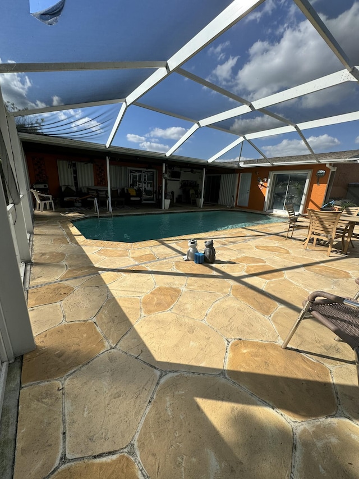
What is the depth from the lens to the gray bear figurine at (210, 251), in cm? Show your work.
Opposite edges: (209, 239), (209, 263)
Actual size across the line of sight ≈ 39.7 cm
Size in pixels = 263 − 239 = 24 px
Focal length ≈ 190 px
Distance from the camera = focal length × actual size / size in pixels = 190 × 39.7 / 24 = 314.3 cm
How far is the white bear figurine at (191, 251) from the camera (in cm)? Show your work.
Opposite edges: (194, 239), (187, 261)
Actual size across the line of sight ≈ 38.7 cm
Size in pixels = √((194 − 187)² + (261 − 239)²) = 23 px
Distance from the camera = focal length × actual size / size in pixels = 190 × 38.7 / 23 = 319.7 cm
